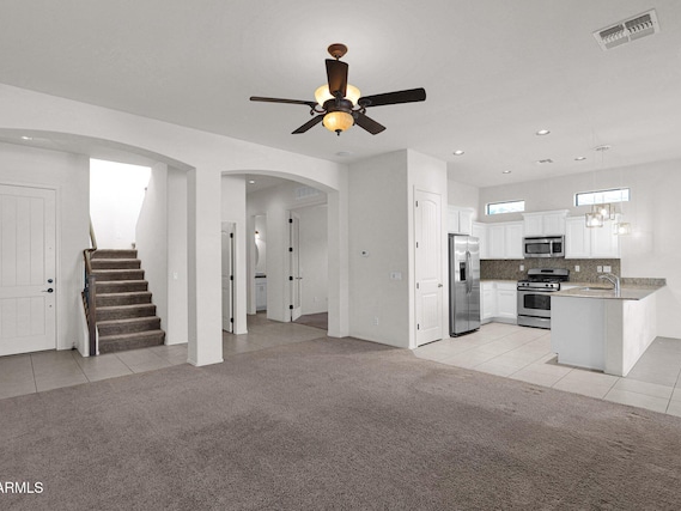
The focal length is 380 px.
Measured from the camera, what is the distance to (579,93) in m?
3.84

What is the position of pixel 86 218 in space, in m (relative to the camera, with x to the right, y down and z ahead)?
(-4.12, -0.60, 6.13)

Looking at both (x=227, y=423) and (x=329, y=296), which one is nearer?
(x=227, y=423)

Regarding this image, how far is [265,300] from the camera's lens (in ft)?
33.4

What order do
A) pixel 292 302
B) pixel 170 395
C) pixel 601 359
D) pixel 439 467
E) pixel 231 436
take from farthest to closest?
pixel 292 302, pixel 601 359, pixel 170 395, pixel 231 436, pixel 439 467

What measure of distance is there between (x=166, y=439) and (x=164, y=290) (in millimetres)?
3669

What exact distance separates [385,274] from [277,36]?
3927 mm

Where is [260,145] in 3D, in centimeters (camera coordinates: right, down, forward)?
(-116, -159, 547)

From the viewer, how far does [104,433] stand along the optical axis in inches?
119

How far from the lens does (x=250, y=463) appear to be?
2.58 metres

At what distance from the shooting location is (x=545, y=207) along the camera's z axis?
782 centimetres

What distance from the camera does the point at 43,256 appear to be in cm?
577

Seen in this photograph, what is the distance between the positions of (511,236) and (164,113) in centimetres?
695

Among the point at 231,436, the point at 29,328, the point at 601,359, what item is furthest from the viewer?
the point at 29,328

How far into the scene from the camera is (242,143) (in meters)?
5.28

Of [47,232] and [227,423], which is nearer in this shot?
[227,423]

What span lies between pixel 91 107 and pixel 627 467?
5.65 metres

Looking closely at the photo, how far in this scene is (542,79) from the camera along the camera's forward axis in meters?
3.53

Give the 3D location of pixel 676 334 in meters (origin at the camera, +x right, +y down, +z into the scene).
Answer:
(5.61, 1.32, 6.32)

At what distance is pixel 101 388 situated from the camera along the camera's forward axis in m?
4.07

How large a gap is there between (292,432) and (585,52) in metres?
3.87

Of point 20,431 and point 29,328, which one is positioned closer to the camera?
point 20,431

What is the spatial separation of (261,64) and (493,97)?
236 cm
